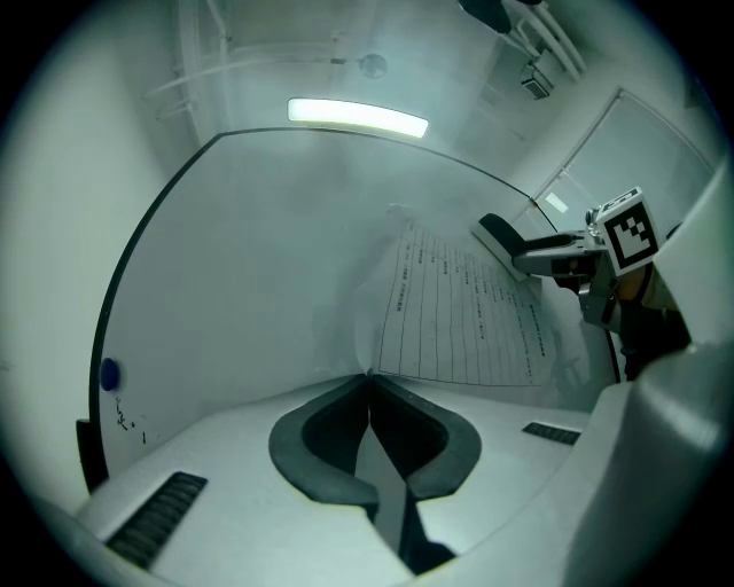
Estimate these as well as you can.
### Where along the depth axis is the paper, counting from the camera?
Somewhere near 6.6 inches.

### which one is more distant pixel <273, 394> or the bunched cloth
I can't find the bunched cloth in this picture.

